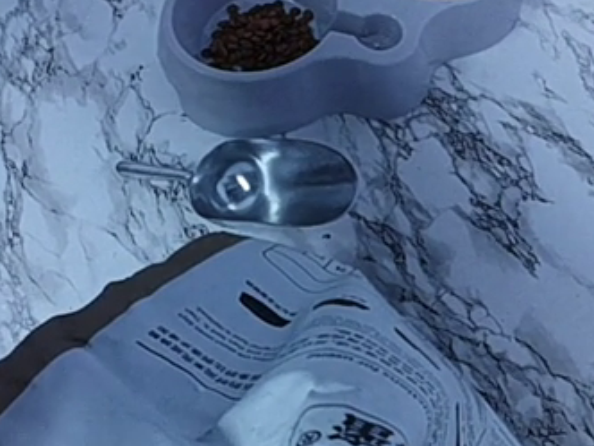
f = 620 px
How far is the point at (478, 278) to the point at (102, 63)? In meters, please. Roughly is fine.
0.34

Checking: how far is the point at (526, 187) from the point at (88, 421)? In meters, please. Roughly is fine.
0.38

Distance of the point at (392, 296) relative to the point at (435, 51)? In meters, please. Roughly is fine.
0.19

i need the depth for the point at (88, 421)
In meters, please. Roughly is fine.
0.11

